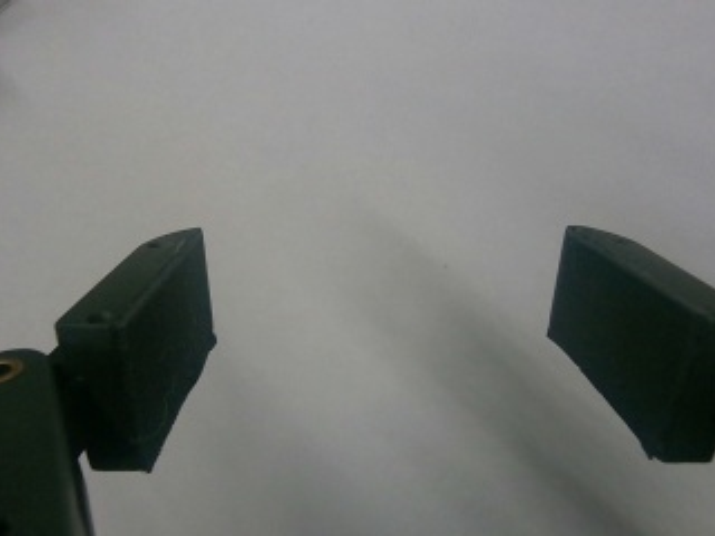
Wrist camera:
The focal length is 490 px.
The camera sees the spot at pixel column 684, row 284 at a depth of 0.077 metres.
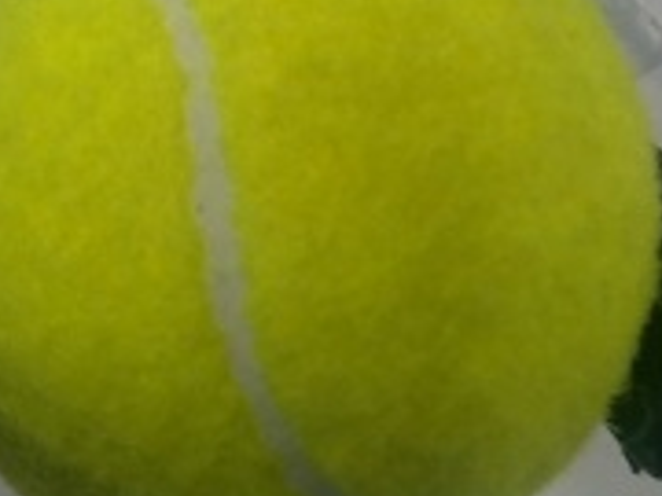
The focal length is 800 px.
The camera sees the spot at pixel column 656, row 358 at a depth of 0.087 metres.
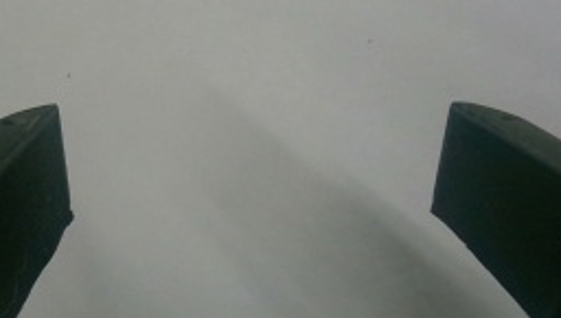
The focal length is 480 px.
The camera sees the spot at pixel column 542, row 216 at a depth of 0.079 metres.
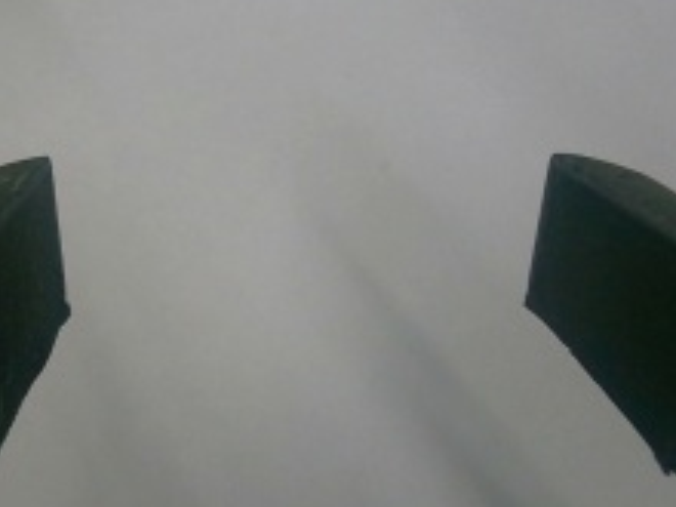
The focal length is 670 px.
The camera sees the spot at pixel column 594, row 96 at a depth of 0.193 metres.
